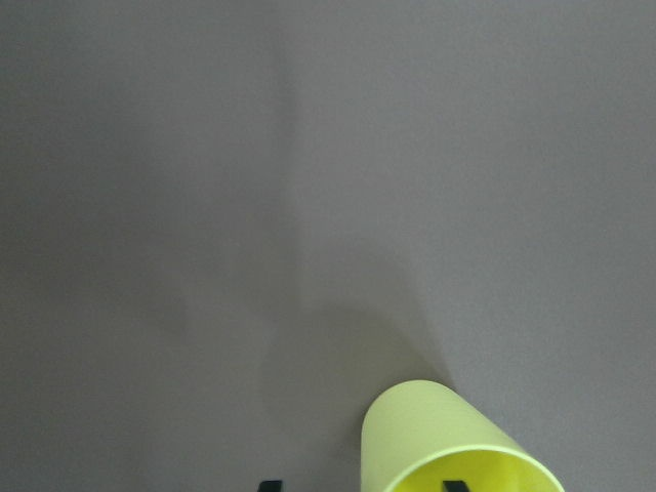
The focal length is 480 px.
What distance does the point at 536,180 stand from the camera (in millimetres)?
241

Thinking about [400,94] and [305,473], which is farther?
[305,473]

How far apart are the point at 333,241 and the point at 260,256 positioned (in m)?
0.037

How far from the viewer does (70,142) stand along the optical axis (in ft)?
0.735

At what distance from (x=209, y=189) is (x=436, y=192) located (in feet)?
0.366

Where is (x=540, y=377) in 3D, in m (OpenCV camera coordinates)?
(0.114, 0.069, 0.256)

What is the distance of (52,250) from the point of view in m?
0.230

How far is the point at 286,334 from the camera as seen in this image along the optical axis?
0.243 m

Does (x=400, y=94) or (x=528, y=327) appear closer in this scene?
(x=400, y=94)

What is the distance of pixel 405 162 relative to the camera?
9.27 inches

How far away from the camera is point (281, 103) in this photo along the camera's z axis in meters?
0.228

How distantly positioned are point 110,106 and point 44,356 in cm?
12.7

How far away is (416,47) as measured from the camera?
0.228m

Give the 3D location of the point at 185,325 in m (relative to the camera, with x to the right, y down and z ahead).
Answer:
(-0.072, 0.038, 0.239)

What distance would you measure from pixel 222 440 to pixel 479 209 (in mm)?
178

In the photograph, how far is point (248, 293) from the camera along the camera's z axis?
0.239m

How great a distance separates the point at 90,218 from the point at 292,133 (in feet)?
0.346

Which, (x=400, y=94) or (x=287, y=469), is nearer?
(x=400, y=94)

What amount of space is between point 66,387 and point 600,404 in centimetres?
28.2

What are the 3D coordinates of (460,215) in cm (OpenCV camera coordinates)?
(6.7, -1.7, 24.1)

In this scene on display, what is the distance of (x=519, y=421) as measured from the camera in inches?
10.17
